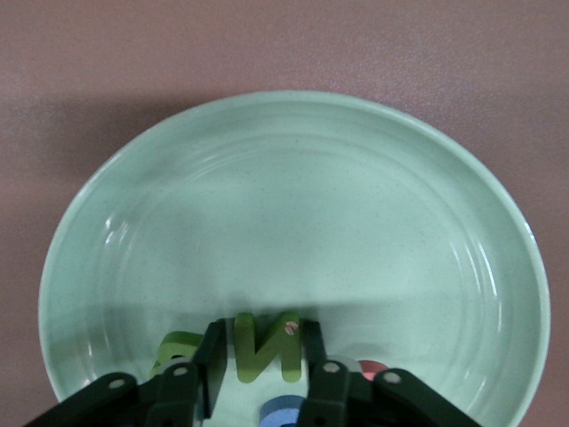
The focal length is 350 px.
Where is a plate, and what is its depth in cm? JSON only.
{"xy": [293, 205], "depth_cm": 14.3}
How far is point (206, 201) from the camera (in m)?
0.142
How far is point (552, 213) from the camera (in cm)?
14.5
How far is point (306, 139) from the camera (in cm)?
13.1
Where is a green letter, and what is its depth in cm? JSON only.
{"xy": [173, 349], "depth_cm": 15.4}
